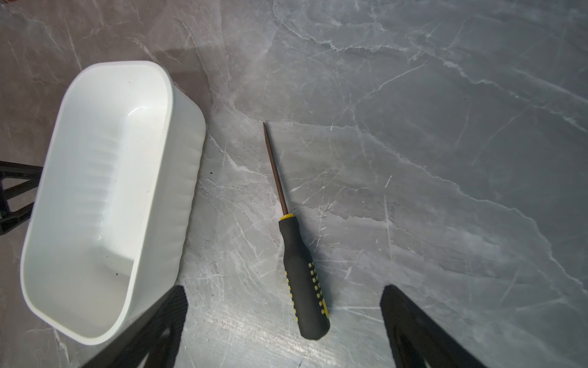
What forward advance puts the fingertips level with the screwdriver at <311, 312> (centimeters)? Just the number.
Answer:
4.0
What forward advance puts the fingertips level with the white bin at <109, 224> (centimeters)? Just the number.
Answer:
15.7
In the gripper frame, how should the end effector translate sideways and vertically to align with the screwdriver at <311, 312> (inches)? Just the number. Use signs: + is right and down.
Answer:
(0.8, 2.9)
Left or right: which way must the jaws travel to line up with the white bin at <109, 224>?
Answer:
left
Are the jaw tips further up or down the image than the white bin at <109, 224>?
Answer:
down
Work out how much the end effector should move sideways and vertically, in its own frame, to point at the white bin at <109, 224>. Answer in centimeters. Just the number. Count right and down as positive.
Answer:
(-23.1, 8.4)
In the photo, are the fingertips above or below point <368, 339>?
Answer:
above
